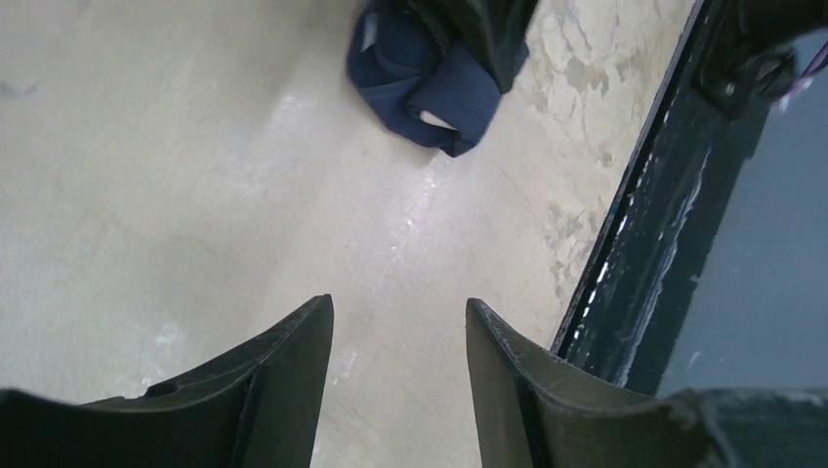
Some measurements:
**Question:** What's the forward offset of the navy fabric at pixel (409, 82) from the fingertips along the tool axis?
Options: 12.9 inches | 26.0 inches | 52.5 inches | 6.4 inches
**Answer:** 6.4 inches

